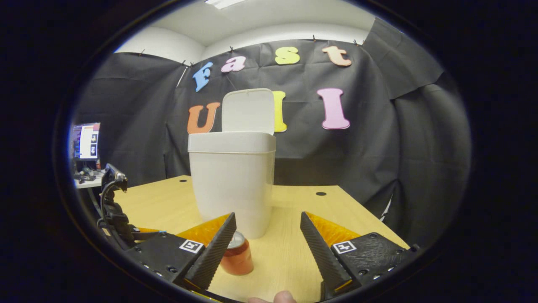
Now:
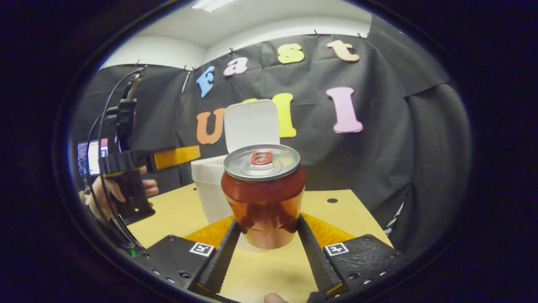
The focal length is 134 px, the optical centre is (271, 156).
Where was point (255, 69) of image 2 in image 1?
[252, 68]
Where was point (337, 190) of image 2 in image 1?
[325, 185]
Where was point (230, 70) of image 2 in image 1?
[228, 68]
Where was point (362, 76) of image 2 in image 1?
[352, 79]
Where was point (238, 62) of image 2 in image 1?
[236, 61]
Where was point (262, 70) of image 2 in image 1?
[259, 69]
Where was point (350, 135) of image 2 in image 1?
[338, 132]
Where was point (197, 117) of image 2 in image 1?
[189, 110]
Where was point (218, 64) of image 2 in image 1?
[216, 61]
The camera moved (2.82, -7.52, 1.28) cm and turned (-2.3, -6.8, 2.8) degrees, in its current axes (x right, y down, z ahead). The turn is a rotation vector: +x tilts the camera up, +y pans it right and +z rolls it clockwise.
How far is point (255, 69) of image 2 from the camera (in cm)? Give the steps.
Same point in image 1: (252, 68)
Lens distortion: too large to triangulate
Depth ≈ 80.2 cm
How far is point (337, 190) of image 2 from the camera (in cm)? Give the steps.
Same point in image 1: (325, 185)
Lens distortion: too large to triangulate
Depth ≈ 70.1 cm
